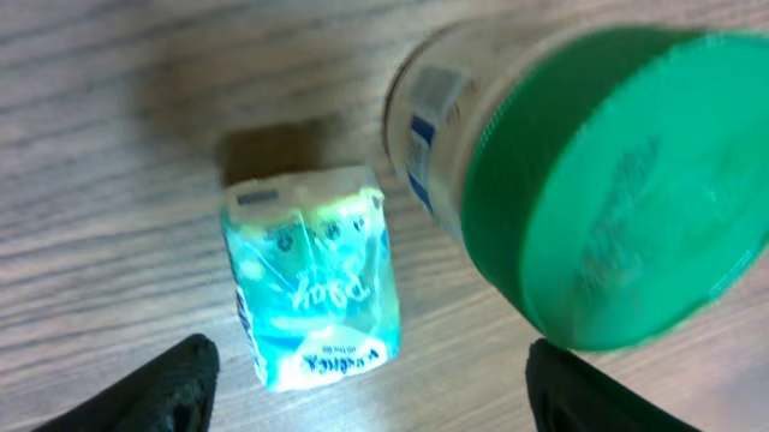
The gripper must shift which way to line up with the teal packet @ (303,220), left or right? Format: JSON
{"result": "left"}
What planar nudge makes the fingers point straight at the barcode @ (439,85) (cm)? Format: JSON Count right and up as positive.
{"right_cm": 2, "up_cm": 6}
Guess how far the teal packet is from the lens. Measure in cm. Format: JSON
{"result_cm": 11}
